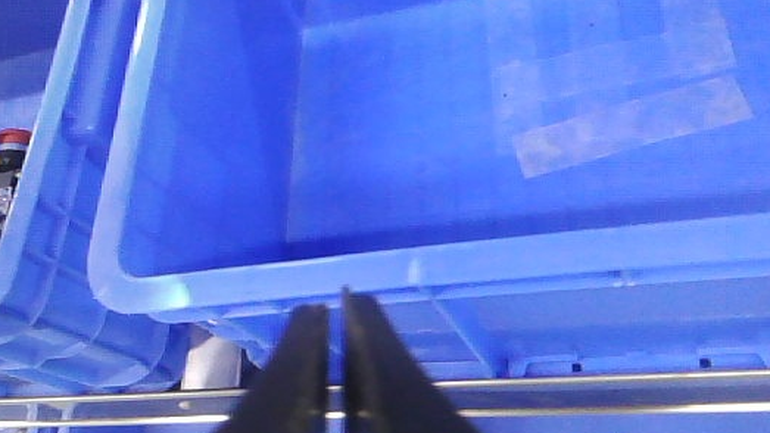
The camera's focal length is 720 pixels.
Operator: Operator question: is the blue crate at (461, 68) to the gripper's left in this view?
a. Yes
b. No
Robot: b
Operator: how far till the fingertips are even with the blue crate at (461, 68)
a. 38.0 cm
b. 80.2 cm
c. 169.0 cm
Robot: a
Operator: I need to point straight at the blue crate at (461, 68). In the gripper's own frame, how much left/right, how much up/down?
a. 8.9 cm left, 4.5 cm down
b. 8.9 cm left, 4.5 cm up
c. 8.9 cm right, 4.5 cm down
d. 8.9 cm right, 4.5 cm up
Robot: c
